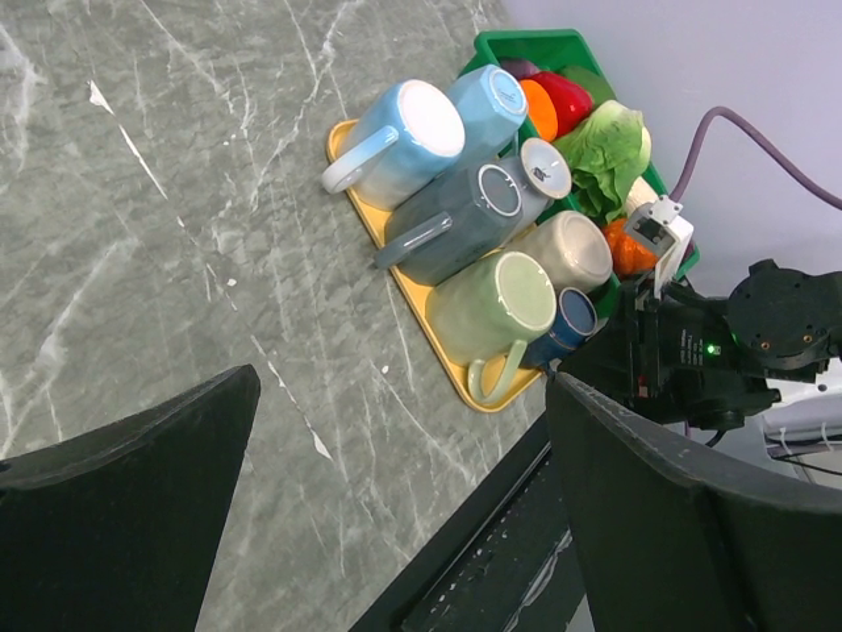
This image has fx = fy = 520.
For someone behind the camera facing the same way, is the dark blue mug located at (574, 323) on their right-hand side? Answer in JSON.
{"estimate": "yes"}
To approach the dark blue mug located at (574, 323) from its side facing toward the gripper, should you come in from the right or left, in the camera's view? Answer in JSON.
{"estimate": "left"}
